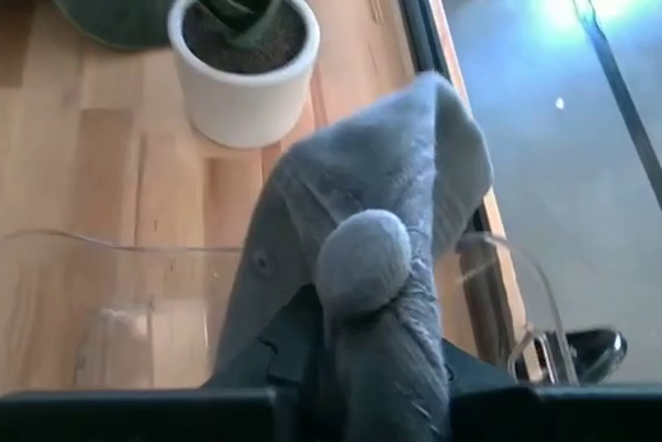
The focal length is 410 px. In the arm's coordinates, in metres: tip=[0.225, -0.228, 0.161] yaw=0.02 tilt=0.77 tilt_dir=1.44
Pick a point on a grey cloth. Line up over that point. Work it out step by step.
Grey cloth: at (377, 185)
Going straight down, the gripper lands at: (338, 298)
Offset right in the picture: about 0.007 m
Offset up in the picture: about 0.027 m
Picture right, in the arm's axes = (cos(yaw), sin(yaw)) = (cos(0.02), sin(0.02)) = (1.000, 0.020)
Picture up, in the arm's axes = (-sin(yaw), cos(yaw)) = (-0.020, 1.000)
Move = offset right * picture right + offset up * picture up = 0.007 * (1.000, 0.020) + 0.027 * (-0.020, 1.000) = (0.006, 0.027) m
New position = tip + move = (0.225, -0.228) + (0.006, 0.027) = (0.231, -0.201) m
Length of the move = sqrt(0.006^2 + 0.027^2) = 0.028 m
Lined up before the move (within 0.02 m)? 0.028 >= 0.02, so no
